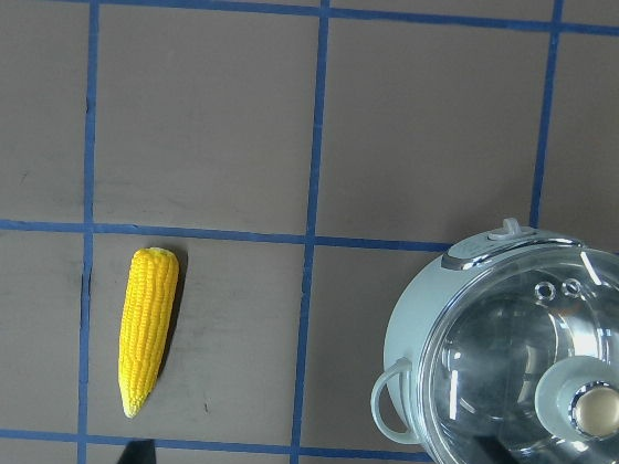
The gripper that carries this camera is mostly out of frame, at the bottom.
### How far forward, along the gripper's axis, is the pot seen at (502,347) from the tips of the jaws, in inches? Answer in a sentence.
Along the tool axis, the pot seen at (502,347) sits beyond the tool tip by 12.2 in.

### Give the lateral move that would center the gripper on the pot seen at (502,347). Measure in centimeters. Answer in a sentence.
The left-right offset of the pot seen at (502,347) with respect to the end effector is 20.5 cm right.

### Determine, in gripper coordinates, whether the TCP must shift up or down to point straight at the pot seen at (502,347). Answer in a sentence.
In the gripper's frame, pointing straight at the pot seen at (502,347) requires the gripper to move down.

